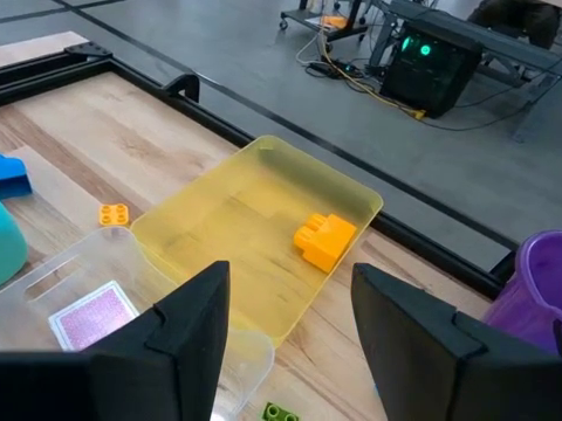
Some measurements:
Tell me the distance from the viewpoint to point (285, 101). Report lengths in meters.
Answer:
2.57 m
What's the distance from my viewpoint to point (73, 179)? Report lengths in meters.
Answer:
0.48 m
Which of point (486, 80) and point (440, 20) is at the greater distance from the camera?
Answer:
point (486, 80)
From the camera's point of view, is point (506, 121) or point (8, 105) farther away?
Answer:
point (506, 121)
Find the distance between point (237, 219) and the camera. Report lengths in meters.
Answer:
0.49 m
